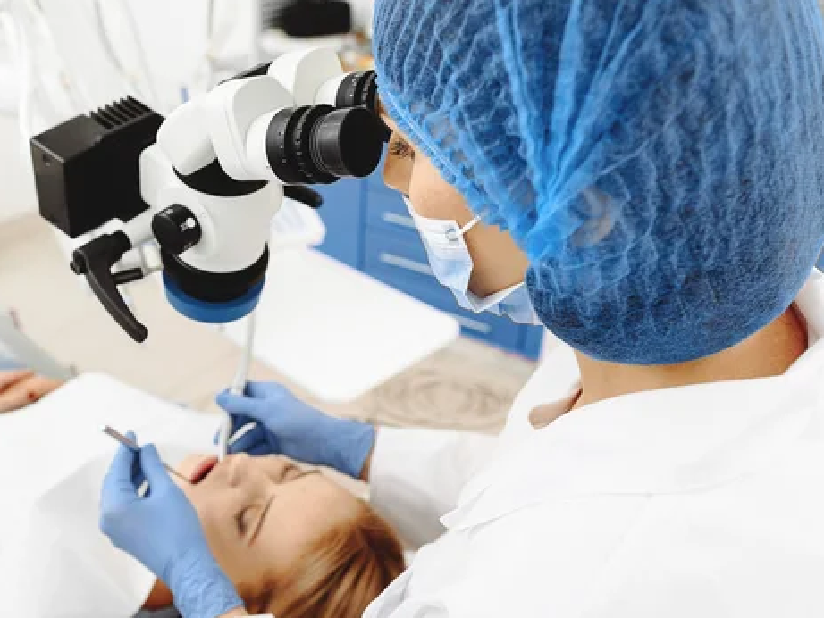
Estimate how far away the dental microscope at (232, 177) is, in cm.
72.9
